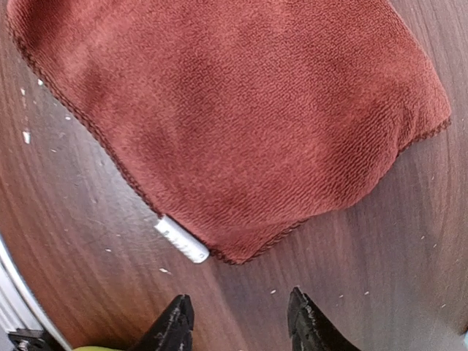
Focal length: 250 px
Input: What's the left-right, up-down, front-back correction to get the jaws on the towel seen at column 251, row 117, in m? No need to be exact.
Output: 0.00 meters right; 0.07 meters up; 0.04 meters forward
